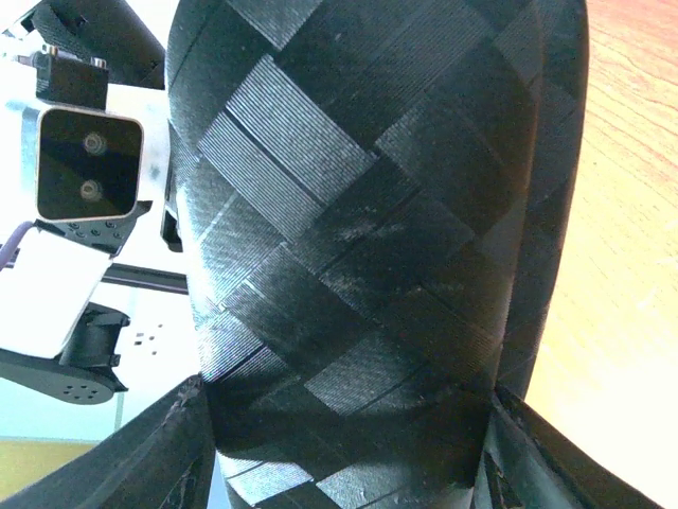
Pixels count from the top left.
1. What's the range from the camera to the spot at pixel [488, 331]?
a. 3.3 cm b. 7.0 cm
b. 7.0 cm
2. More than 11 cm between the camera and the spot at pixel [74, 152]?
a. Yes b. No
a. Yes
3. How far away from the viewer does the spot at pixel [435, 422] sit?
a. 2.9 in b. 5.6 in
a. 2.9 in
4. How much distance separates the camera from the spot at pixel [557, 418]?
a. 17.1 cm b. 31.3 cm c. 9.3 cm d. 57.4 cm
b. 31.3 cm
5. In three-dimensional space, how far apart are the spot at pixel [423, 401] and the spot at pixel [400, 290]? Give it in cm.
2.2 cm
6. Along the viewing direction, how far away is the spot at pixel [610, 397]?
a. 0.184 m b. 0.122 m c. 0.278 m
c. 0.278 m
